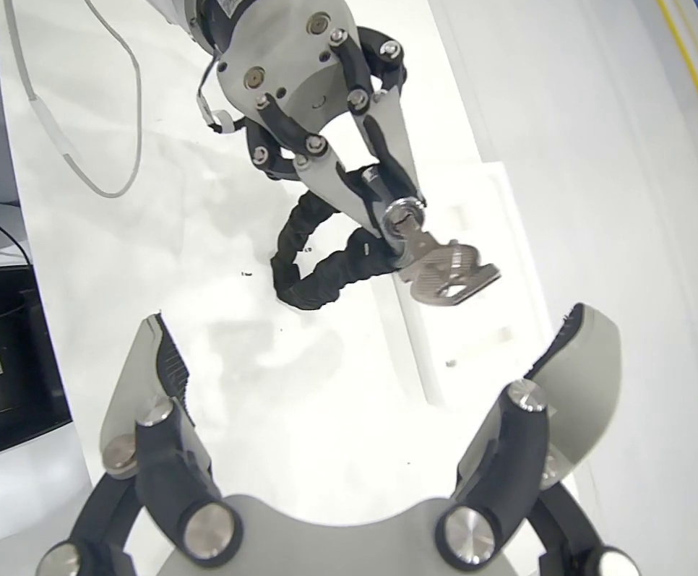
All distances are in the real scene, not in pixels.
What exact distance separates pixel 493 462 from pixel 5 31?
612mm

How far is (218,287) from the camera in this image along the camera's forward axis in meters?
0.40

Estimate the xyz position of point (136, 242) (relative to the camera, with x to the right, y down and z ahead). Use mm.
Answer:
(-239, -52, 382)

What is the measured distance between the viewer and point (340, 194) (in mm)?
175

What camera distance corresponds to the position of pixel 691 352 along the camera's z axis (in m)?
1.53

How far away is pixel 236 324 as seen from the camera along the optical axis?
405 millimetres

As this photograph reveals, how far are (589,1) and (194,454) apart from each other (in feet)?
8.55

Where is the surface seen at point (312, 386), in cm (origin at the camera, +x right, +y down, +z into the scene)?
(-4.8, 11.9, 42.2)

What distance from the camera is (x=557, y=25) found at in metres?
1.56

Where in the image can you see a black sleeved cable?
[327,275]

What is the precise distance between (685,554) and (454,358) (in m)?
2.02

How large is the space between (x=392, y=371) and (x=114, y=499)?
1.327 ft

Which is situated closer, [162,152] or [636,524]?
[162,152]

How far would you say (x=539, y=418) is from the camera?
0.07m

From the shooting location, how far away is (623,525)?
1.27 metres

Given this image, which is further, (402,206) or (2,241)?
(2,241)

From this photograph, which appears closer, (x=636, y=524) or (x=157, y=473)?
(x=157, y=473)

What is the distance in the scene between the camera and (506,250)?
493 mm
